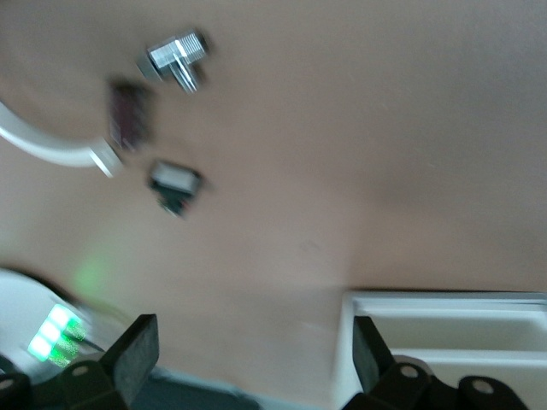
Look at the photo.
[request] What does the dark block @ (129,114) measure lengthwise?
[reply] Approx. 6.5cm.
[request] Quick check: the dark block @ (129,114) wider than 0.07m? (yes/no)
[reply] No.
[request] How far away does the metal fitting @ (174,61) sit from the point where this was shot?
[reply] Approx. 26.8cm.
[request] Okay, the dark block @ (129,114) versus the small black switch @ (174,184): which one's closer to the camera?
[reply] The dark block.
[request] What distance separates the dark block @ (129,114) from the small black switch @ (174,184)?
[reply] Approx. 8.1cm.
